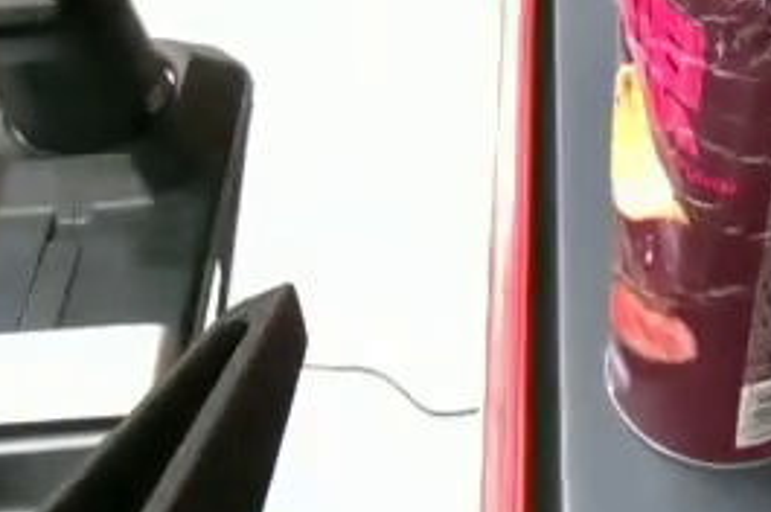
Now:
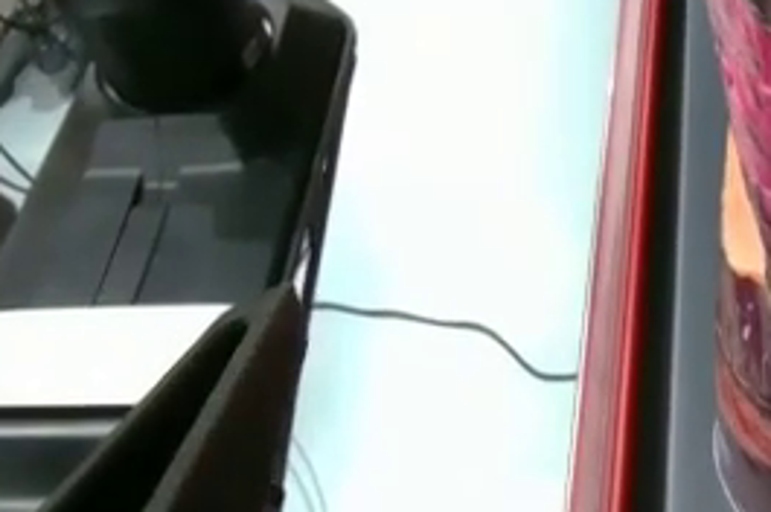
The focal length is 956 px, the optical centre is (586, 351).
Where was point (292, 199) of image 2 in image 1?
[202, 230]
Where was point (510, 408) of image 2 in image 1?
[407, 442]
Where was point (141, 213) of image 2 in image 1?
[56, 247]
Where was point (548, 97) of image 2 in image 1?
[426, 145]
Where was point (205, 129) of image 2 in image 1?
[115, 168]
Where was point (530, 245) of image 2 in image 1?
[416, 287]
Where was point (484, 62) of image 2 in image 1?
[361, 113]
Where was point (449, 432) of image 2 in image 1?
[344, 472]
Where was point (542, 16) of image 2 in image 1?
[416, 67]
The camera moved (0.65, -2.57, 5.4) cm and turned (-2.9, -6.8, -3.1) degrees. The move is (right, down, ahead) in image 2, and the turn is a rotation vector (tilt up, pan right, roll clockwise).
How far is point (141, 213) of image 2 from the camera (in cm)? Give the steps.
Same point in image 1: (56, 247)
Lens distortion: small
With the camera's turn undone = (56, 247) rotated by (2.9, 6.8, 3.1) degrees = (200, 181)
Disparity in x = 200 - 141 = 59 px
Pixels from centre = 200 - 586 = -386 px
Depth = (focal length × move right - pixels from centre × move ahead) / disparity = (956 × 0.65 - (-386) × 5.4) / 59 = (621.4 - (-2084.4)) / 59 = 2705.8 / 59 = 45.9 cm
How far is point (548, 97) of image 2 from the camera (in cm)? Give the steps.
Same point in image 1: (426, 145)
Lens distortion: small
With the camera's turn undone = (426, 145) rotated by (2.9, 6.8, 3.1) degrees = (552, 91)
Disparity in y = 91 - 97 = -6 px, too small to triangulate
Depth ≈ 162.9 cm
